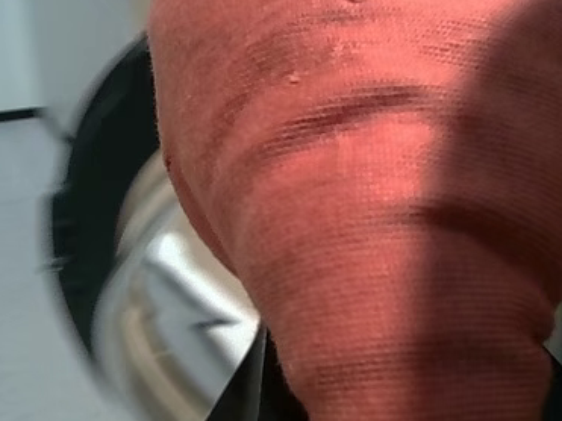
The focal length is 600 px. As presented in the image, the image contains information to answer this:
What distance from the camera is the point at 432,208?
0.208 feet

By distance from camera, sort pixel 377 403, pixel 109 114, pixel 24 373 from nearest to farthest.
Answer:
1. pixel 377 403
2. pixel 109 114
3. pixel 24 373

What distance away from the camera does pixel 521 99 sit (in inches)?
2.73

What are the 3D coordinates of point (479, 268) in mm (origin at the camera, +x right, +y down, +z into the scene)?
(22, 6, 64)

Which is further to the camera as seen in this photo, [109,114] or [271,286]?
[109,114]

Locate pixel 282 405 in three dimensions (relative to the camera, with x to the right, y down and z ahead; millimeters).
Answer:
(0, 25, 76)

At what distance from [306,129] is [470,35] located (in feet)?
0.074

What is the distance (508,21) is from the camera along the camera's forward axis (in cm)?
7.2

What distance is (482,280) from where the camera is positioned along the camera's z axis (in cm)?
6.3

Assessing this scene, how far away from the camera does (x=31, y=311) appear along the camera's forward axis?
3.238ft

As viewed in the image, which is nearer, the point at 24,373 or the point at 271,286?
the point at 271,286

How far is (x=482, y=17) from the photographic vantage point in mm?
72

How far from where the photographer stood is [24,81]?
1601mm

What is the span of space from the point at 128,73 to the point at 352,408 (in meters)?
0.312

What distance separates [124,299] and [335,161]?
12.01 inches

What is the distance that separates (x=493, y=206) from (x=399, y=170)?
0.036 feet

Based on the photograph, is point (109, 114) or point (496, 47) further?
point (109, 114)

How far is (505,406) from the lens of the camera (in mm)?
61

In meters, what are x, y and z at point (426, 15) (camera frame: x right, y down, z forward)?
(0.018, -0.024, 0.073)

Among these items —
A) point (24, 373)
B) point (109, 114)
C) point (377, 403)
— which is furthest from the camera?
point (24, 373)

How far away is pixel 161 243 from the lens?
32.4 centimetres

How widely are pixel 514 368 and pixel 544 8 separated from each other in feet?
0.147

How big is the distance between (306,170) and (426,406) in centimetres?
2.9
